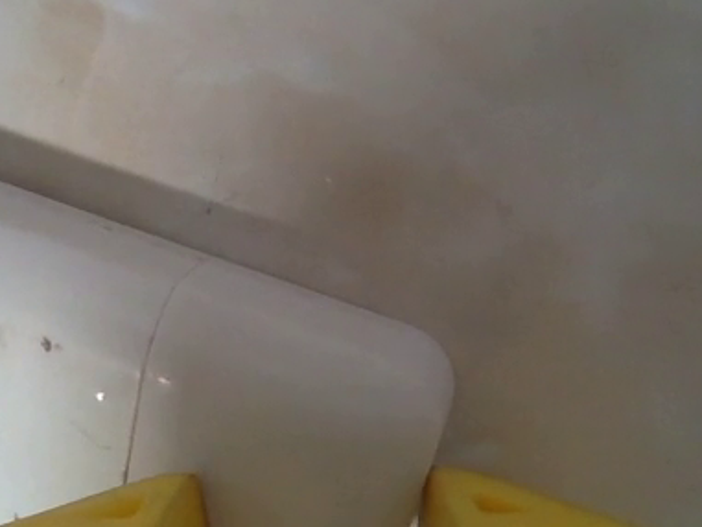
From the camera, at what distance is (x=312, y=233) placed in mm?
94

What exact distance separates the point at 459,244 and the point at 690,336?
0.091 ft

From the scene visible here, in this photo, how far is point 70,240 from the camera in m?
0.092

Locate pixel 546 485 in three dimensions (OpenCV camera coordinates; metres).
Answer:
(0.025, 0.028, 0.095)

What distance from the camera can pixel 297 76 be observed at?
8.8cm

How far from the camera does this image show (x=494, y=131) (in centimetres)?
8.4

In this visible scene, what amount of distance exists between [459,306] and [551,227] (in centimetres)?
1.5

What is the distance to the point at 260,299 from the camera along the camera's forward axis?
9.0 centimetres

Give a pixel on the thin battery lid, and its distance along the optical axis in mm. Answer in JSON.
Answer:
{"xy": [304, 387], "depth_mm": 85}

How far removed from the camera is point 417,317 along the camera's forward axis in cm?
9.3

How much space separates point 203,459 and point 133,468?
1.0cm

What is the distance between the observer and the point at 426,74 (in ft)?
0.277

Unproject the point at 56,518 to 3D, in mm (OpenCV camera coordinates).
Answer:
(-31, 27, 75)

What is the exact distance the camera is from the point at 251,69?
0.294ft

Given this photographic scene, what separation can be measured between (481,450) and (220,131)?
0.176 feet
